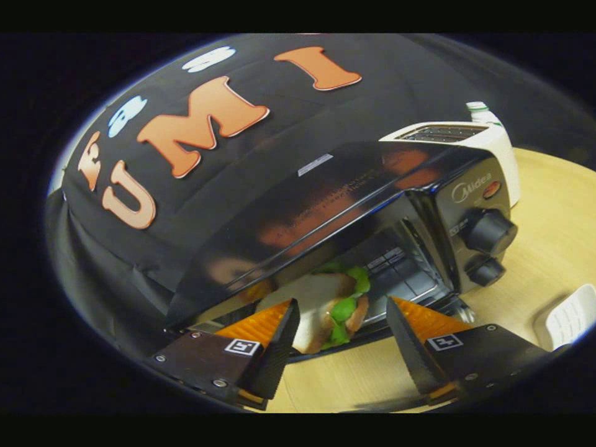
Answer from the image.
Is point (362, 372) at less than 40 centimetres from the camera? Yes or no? Yes
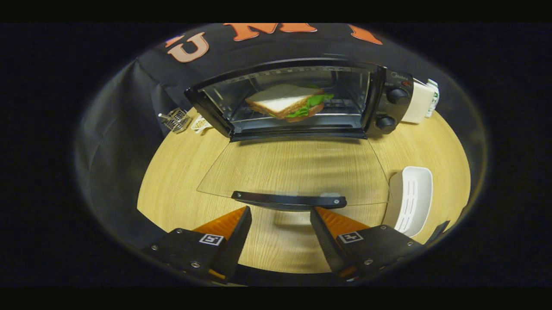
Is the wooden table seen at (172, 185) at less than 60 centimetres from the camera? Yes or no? Yes
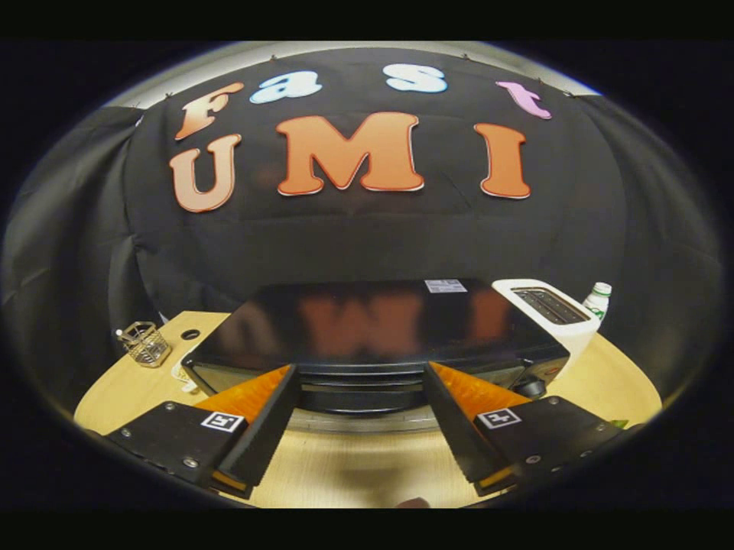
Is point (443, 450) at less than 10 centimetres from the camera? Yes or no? No
